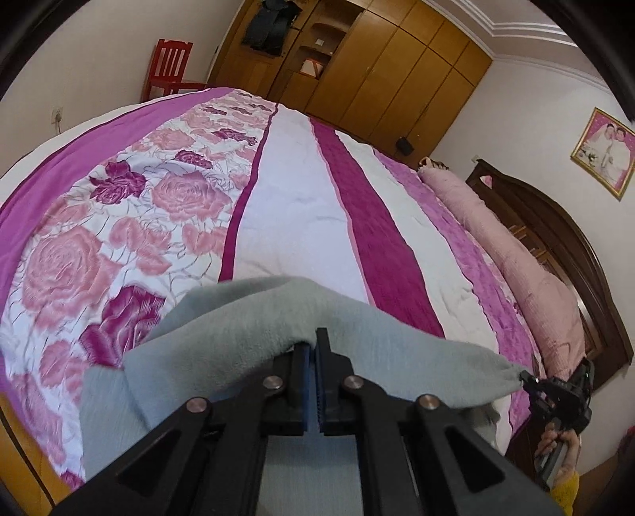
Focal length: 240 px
- Does the surface at <233, 227> lie farther from the camera than the surface at <424, 149>? Write 1 for yes and 0 for no.
= 0
- Next: depth of the surface at <481, 166> minus depth of the surface at <426, 198>. (in millimeters) Just the number.
= 580
- Tell me how far it is between the surface at <107, 209> and the surface at <237, 159>. (in millimeters) Just the number.
= 291
- Depth-wise, which is further back, the surface at <322, 199> or the surface at <107, 209>?
= surface at <322, 199>
- depth from camera for the surface at <237, 159>
(in millimeters) Just the number.
= 453
